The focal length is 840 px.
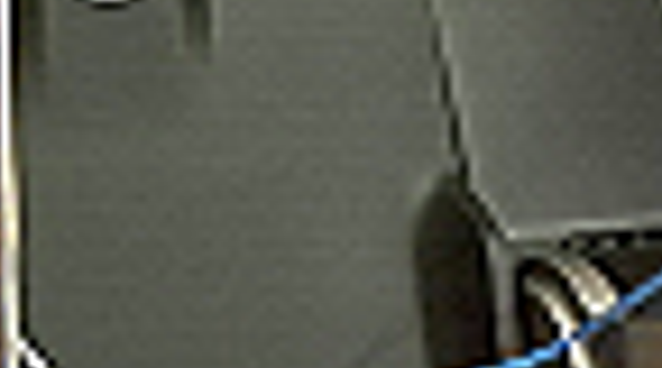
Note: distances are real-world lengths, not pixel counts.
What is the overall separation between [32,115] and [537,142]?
0.275 m

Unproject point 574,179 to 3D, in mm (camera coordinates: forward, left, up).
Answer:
(479, -143, 3)

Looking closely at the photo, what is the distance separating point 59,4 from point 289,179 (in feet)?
0.474

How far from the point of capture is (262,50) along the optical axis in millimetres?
441

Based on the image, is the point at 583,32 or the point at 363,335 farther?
the point at 583,32

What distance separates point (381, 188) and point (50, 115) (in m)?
0.167

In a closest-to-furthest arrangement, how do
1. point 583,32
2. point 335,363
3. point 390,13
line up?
point 335,363
point 390,13
point 583,32

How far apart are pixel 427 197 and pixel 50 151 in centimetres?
18.7

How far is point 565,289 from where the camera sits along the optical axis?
0.353m

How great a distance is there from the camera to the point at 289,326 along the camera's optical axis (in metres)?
0.406

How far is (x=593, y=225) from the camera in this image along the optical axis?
47.3cm

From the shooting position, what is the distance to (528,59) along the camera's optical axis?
501mm

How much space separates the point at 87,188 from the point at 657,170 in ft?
1.071

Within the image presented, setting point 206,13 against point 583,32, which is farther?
point 583,32

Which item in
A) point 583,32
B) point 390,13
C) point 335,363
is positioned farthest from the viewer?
point 583,32

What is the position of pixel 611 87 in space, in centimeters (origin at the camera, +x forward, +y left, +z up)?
(50.6, -17.5, 6.0)

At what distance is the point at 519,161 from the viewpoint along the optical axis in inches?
18.74

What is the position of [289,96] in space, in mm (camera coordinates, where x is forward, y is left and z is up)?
(437, 21, 46)

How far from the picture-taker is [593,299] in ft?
1.127

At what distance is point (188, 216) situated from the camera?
1.365 feet

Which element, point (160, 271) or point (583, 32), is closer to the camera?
point (160, 271)

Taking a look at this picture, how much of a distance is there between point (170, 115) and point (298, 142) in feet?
0.216

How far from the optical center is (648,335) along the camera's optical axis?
0.315 metres
